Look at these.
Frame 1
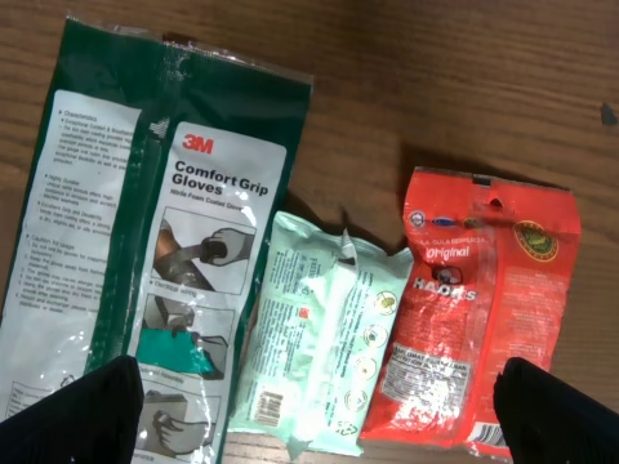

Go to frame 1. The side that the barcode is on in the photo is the right.
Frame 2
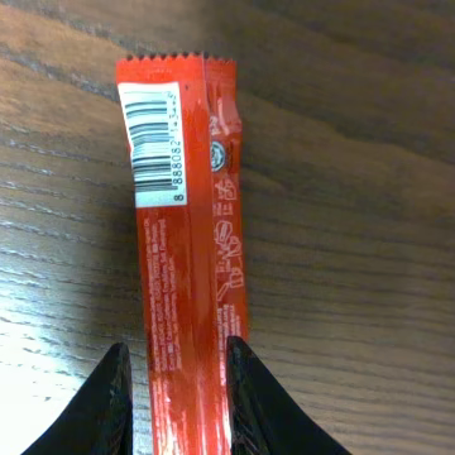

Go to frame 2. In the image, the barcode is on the left.
